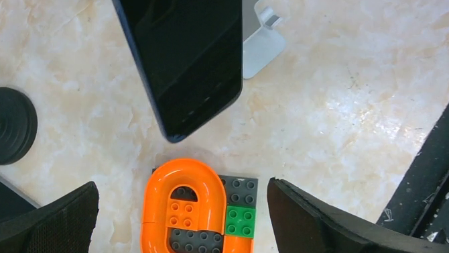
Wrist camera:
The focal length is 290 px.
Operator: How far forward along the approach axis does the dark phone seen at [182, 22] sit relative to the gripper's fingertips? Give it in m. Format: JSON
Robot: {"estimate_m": 0.063}
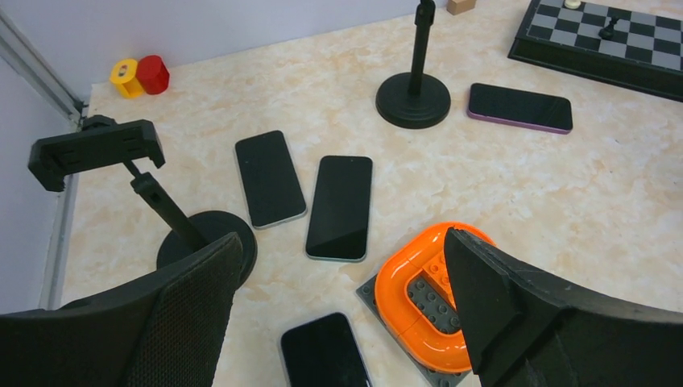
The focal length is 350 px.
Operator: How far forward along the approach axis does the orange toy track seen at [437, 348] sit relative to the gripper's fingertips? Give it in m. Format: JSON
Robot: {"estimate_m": 0.015}
